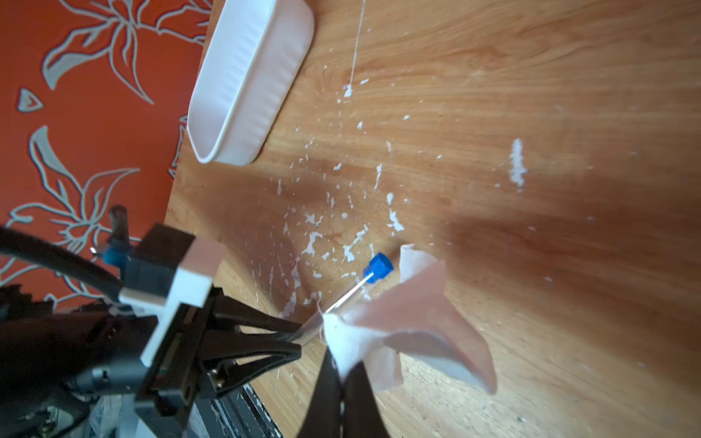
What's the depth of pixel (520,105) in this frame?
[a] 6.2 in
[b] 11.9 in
[a] 6.2 in
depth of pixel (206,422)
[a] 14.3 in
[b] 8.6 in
[a] 14.3 in
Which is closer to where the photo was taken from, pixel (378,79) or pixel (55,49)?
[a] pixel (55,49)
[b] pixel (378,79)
[b] pixel (378,79)
